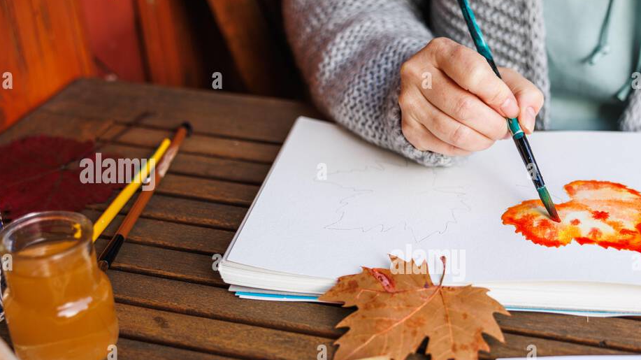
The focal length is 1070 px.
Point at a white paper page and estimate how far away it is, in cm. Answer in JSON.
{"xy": [466, 208], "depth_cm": 69.4}
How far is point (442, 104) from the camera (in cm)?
70.1
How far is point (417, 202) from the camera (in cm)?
70.1
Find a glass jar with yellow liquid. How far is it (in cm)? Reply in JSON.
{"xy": [56, 293], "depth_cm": 56.5}
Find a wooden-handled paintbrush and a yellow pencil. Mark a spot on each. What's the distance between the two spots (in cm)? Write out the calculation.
Wooden-handled paintbrush: pixel (143, 198), depth: about 71.9 cm
Yellow pencil: pixel (128, 191), depth: about 71.7 cm
Gap across the image: about 1.0 cm
Depth gap = 71.9 - 71.7 = 0.2 cm
Distance = sqrt(gap across the image^2 + depth gap^2) = sqrt(1.0^2 + 0.2^2) = 1.0 cm
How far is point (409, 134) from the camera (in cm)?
72.4
